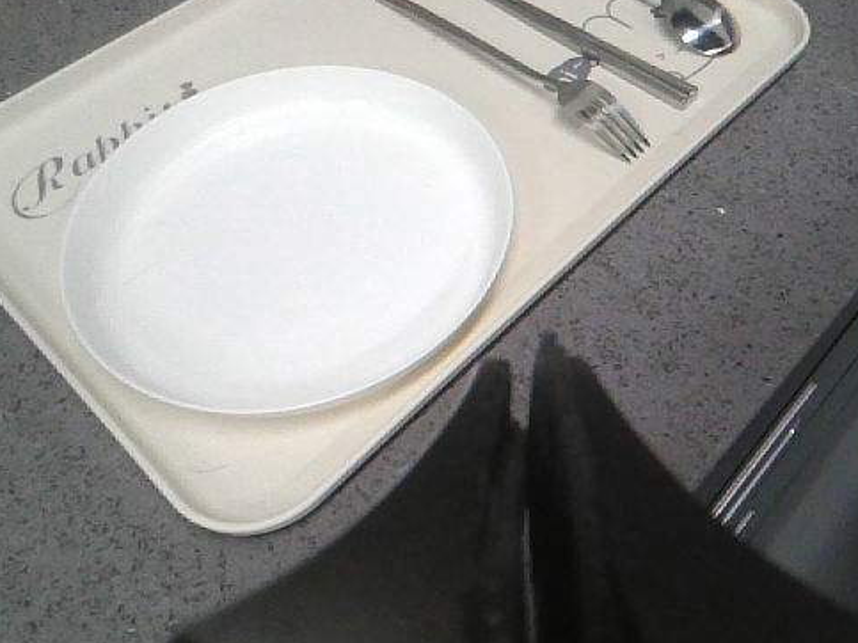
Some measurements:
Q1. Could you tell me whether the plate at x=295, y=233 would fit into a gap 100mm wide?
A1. no

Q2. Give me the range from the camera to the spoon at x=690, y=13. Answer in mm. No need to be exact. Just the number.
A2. 457

